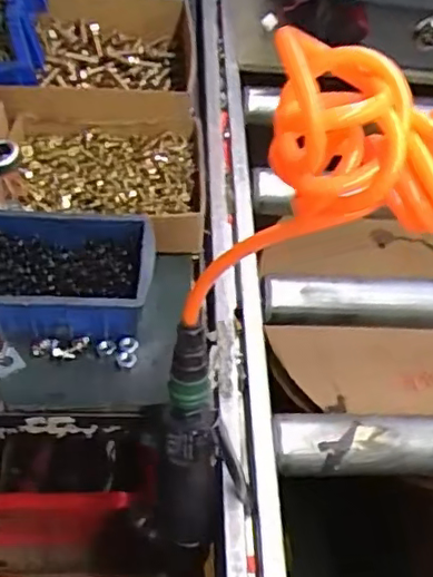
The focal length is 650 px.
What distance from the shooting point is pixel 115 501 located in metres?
0.689

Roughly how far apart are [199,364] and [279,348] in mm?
378

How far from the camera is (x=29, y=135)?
0.597 metres

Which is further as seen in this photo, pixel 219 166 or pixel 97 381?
pixel 219 166

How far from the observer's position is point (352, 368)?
770 millimetres

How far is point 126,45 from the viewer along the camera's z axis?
0.685 m

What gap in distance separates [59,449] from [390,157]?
61.6 cm

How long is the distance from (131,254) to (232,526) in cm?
21.6

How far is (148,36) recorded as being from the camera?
0.680 metres

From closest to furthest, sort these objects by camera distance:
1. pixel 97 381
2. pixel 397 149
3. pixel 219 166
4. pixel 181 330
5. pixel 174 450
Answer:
pixel 397 149 → pixel 181 330 → pixel 174 450 → pixel 97 381 → pixel 219 166

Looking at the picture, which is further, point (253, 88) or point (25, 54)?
point (253, 88)

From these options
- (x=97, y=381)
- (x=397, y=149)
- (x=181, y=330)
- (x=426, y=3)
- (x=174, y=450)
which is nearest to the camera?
(x=397, y=149)

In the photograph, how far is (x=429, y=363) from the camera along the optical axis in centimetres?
75.1

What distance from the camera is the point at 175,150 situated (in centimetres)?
59.8

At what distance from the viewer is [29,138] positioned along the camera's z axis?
0.596 meters

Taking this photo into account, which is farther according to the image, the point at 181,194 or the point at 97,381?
the point at 181,194

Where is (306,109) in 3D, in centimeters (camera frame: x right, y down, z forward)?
(3.5, -7.0, 25.8)

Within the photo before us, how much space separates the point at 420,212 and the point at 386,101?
0.191ft

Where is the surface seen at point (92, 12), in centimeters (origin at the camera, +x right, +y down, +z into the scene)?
(-12.5, -27.8, 67.1)

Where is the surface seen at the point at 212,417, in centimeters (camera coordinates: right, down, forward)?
(-0.3, 8.4, 42.2)

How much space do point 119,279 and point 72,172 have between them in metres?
0.133

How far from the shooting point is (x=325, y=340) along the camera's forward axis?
75.6 centimetres

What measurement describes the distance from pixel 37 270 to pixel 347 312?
284 millimetres
